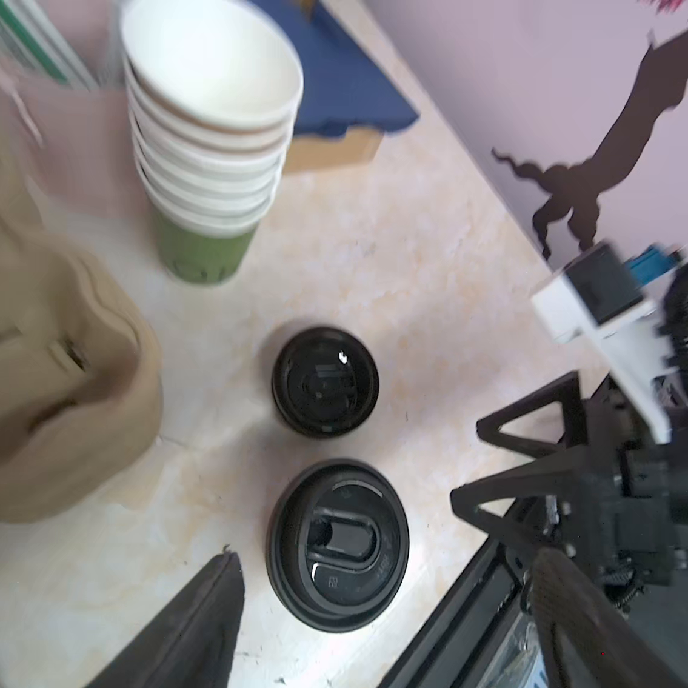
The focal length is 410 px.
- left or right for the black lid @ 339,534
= left
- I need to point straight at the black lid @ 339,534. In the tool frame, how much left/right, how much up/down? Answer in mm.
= left: 25 / down: 106
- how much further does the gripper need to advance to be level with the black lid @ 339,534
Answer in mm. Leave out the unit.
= 101
